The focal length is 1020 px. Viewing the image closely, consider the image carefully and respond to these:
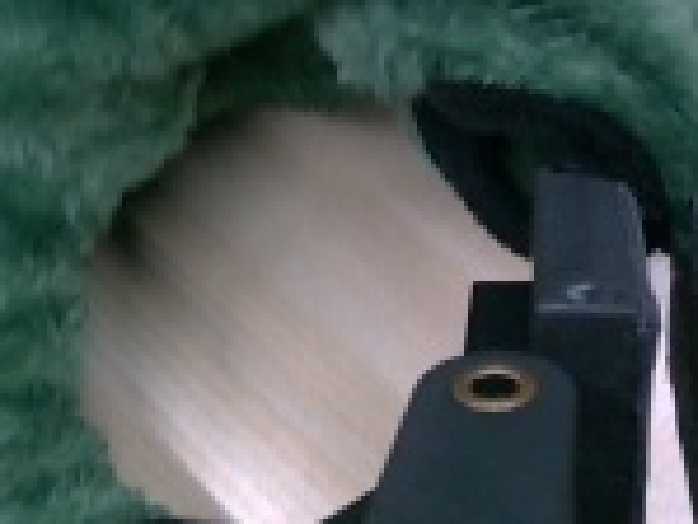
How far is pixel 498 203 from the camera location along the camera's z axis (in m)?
0.115

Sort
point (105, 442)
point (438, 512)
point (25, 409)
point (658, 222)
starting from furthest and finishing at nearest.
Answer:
1. point (105, 442)
2. point (25, 409)
3. point (658, 222)
4. point (438, 512)

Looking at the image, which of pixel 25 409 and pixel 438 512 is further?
pixel 25 409

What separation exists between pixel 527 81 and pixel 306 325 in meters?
0.085

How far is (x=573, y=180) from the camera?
0.091 metres

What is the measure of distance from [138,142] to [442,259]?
0.181 ft

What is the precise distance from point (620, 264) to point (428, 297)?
9.4 centimetres

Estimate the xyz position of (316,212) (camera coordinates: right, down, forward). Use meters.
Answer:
(-0.005, -0.009, 0.179)

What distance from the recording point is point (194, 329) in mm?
174

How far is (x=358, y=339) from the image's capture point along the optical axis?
169mm

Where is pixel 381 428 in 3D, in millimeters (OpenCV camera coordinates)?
(6, 25, 163)

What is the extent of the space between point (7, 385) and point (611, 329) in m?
0.087

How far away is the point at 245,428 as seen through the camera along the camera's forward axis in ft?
0.548

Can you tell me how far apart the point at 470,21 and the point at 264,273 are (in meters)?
0.087

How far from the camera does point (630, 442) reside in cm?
7.3

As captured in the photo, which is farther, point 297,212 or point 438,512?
point 297,212

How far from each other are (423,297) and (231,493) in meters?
0.041

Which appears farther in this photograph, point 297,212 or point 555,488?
point 297,212

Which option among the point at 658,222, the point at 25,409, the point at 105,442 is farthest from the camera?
the point at 105,442

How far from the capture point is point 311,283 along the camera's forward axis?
0.572ft

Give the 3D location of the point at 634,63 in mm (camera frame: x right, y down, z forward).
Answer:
(27, -18, 91)

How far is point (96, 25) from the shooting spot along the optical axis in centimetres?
11.5

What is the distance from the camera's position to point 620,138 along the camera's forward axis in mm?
92
